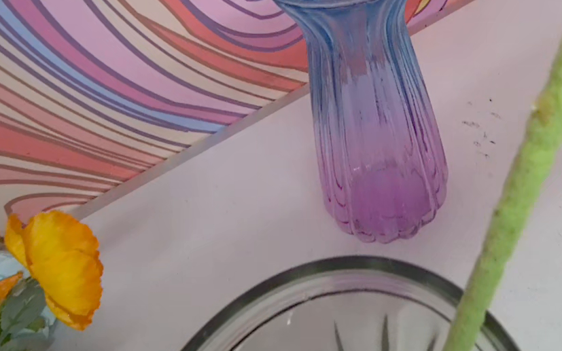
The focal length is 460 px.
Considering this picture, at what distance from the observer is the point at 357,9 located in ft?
0.714

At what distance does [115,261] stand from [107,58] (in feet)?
0.554

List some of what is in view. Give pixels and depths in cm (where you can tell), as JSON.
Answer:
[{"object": "blue-to-purple vase", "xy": [370, 108], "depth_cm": 28.3}, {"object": "white-flowered stem", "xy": [530, 153]}]

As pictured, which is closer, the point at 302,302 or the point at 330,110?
the point at 302,302

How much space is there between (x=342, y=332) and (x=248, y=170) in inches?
13.64

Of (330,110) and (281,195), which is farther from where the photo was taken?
(281,195)

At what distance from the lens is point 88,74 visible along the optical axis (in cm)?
47.1

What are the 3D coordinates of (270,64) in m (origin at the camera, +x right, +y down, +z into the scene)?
(-0.006, -0.118, 0.528)

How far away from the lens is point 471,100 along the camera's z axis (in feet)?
1.424

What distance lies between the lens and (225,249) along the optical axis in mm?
424

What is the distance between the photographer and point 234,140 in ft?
1.665

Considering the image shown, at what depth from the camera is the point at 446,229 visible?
35.9 centimetres

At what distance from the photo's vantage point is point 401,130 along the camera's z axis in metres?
0.294

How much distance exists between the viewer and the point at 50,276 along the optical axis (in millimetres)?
307

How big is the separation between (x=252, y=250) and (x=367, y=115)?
0.577 feet

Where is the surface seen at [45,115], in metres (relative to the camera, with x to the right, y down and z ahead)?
(-0.196, -0.053, 0.480)

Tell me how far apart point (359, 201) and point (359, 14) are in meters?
0.151

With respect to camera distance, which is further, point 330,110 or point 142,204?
point 142,204
